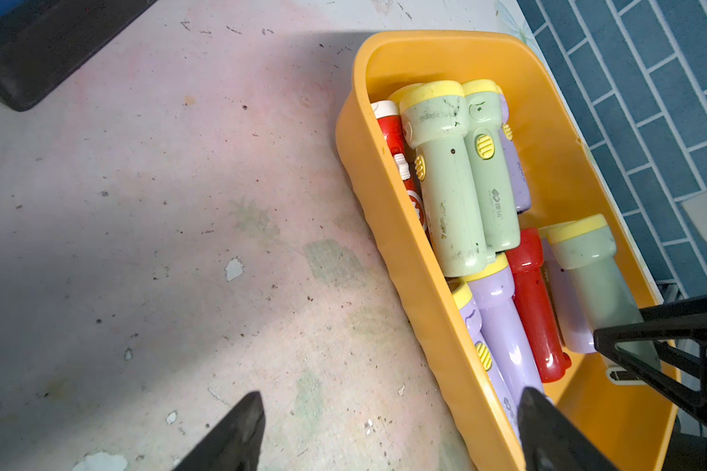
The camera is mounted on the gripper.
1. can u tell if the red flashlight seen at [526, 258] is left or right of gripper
Right for the red flashlight seen at [526, 258].
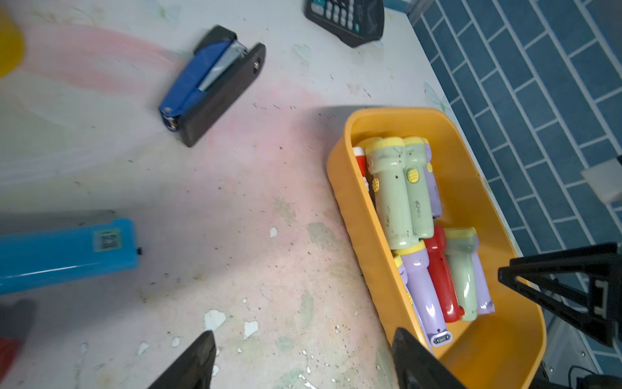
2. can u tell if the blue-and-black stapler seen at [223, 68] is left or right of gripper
Left for the blue-and-black stapler seen at [223, 68].
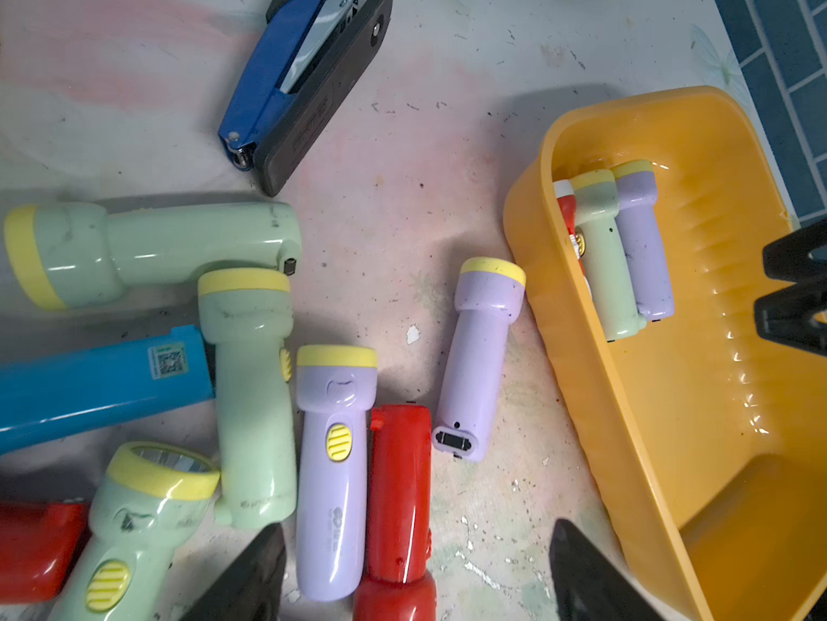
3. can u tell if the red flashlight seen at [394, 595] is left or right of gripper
Left for the red flashlight seen at [394, 595].
